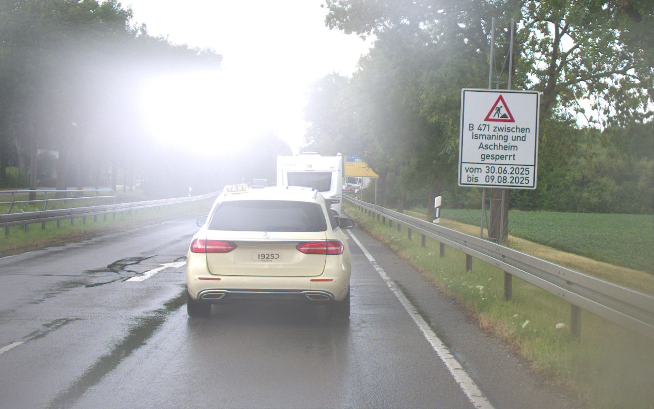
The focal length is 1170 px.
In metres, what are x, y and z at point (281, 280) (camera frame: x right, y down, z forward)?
(-0.45, 0.83, 12.15)

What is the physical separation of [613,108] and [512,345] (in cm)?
2361

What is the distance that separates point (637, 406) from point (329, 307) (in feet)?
17.2

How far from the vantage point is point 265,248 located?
1209 centimetres

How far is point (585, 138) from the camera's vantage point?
110ft

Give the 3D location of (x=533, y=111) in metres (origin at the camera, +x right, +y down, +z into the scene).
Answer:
(5.32, -2.25, 29.80)

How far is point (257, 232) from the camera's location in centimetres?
1212

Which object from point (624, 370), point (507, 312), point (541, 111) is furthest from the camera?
point (541, 111)

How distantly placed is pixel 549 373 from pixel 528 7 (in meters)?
26.8

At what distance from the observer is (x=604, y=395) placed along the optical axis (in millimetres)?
8099

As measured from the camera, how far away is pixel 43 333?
12038mm

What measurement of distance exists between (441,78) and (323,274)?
786 inches

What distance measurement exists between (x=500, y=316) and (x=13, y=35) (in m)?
55.2

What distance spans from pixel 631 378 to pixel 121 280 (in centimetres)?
1078

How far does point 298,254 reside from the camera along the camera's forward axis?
12.0m

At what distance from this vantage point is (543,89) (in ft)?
113

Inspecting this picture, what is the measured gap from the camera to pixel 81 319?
13.0 meters

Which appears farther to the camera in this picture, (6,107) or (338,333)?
(6,107)

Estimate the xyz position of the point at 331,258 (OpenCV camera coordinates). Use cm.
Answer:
(7, 61, 1221)

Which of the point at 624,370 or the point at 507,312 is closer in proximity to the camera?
the point at 624,370

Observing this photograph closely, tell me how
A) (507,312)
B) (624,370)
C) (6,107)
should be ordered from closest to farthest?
(624,370), (507,312), (6,107)

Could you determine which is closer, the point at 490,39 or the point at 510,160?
the point at 510,160

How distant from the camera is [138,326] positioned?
40.8ft
